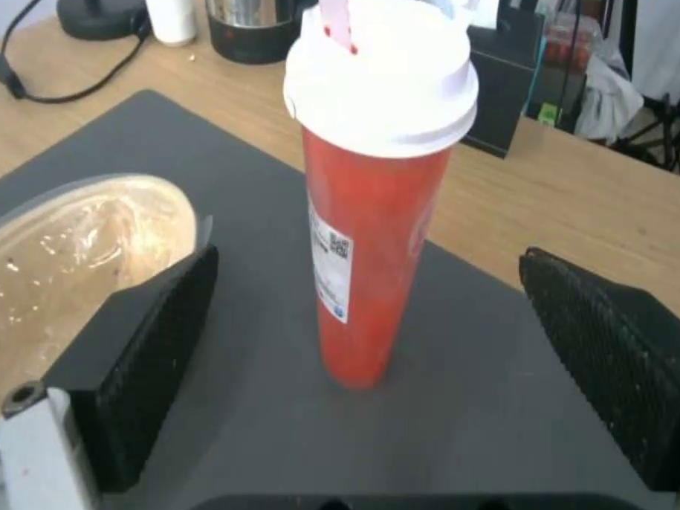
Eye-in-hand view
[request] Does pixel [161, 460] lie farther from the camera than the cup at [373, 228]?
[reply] yes
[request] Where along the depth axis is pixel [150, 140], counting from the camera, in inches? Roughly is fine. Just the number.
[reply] 17
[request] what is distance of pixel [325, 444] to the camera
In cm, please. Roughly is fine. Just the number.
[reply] 25
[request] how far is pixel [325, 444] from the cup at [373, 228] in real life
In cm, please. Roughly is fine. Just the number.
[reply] 14
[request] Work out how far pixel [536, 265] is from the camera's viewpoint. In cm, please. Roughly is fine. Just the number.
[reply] 11
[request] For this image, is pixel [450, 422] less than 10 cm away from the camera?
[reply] no
